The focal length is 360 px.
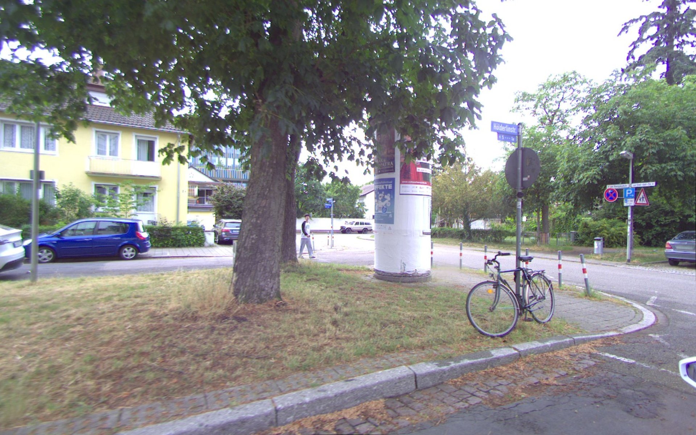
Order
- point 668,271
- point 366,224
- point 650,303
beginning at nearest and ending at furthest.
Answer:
1. point 650,303
2. point 668,271
3. point 366,224

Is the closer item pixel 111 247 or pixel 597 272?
pixel 597 272

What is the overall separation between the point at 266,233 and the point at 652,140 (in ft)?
59.9

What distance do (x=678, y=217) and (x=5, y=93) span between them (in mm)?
32727

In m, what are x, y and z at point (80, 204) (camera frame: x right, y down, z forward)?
(-14.02, -0.77, 18.53)

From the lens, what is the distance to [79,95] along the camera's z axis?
5369mm

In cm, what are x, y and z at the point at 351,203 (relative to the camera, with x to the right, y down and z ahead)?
(20, -253, 5670)

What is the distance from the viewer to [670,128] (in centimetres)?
1475

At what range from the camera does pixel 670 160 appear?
1488cm

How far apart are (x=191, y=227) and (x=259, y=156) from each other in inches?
632

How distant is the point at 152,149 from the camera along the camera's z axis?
22121 mm

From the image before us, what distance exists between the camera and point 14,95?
620 centimetres

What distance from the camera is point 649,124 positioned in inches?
641

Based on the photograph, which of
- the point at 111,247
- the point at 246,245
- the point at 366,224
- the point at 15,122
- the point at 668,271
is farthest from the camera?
the point at 366,224

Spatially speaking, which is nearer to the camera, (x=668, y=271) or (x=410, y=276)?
(x=410, y=276)

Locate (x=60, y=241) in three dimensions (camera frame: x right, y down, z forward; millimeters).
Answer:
(-10940, 786, 13458)

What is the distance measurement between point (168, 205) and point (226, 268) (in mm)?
17053

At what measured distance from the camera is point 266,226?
202 inches

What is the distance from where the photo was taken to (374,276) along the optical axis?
825 cm

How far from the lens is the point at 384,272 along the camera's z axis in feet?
27.4

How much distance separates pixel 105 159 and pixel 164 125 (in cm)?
376

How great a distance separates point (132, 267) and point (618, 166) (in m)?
21.8

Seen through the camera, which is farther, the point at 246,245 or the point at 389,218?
the point at 389,218
